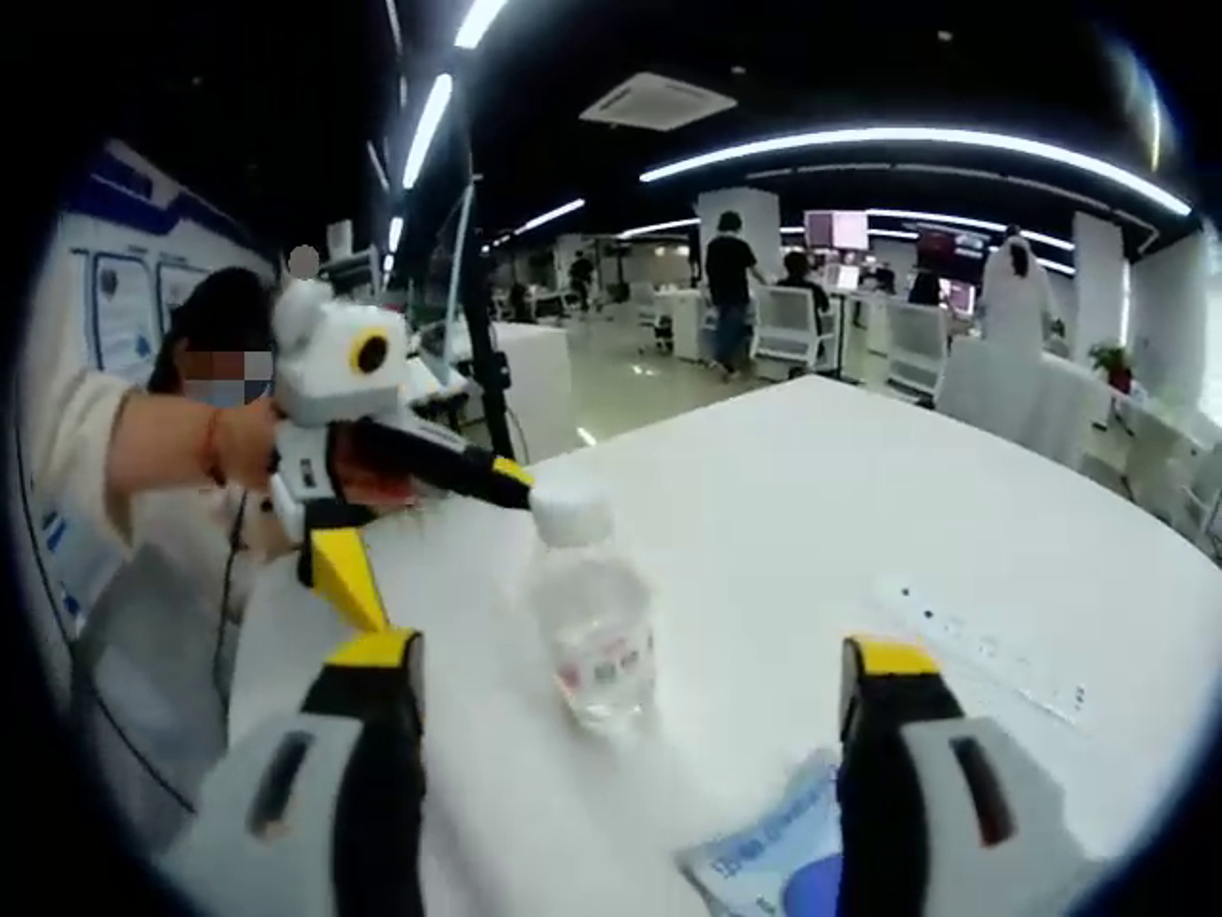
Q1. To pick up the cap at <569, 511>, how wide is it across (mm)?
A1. 30 mm

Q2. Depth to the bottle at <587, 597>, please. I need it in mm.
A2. 160 mm

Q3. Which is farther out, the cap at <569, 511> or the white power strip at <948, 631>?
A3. The white power strip

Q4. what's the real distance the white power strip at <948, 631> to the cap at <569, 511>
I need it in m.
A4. 0.331 m

